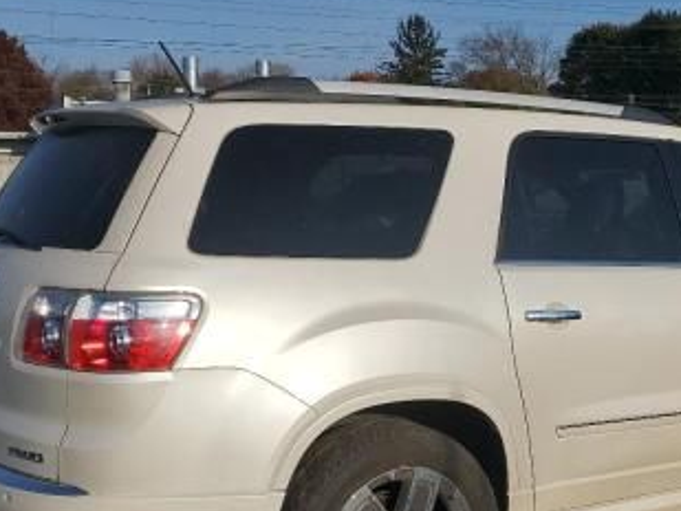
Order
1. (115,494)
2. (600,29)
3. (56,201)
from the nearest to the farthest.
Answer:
(115,494) < (56,201) < (600,29)

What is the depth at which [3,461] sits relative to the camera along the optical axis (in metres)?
3.54

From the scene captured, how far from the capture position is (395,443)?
11.7ft

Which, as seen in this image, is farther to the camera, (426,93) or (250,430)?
(426,93)

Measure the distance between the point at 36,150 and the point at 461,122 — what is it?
150cm

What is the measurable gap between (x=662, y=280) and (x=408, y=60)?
6028 centimetres

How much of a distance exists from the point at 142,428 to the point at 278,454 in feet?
1.29

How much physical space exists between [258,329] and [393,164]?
0.83 meters

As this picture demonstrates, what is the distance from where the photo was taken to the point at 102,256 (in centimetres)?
340

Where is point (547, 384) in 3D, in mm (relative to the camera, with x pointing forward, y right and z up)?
(3861, 701, -435)

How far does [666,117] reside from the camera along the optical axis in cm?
466

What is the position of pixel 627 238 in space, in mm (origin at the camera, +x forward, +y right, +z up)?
(4281, 1072, 65)

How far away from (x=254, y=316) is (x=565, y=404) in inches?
47.9

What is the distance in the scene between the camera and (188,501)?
3.26 m

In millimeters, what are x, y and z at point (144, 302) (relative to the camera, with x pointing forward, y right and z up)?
(3271, -540, -134)

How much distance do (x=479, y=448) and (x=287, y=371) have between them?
0.89m

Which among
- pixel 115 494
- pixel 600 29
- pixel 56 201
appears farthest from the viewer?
pixel 600 29

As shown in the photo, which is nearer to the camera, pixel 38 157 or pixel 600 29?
pixel 38 157

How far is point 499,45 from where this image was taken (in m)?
54.7

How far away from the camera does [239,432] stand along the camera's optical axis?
328 cm

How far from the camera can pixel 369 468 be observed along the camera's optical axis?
3509mm

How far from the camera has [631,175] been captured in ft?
14.4
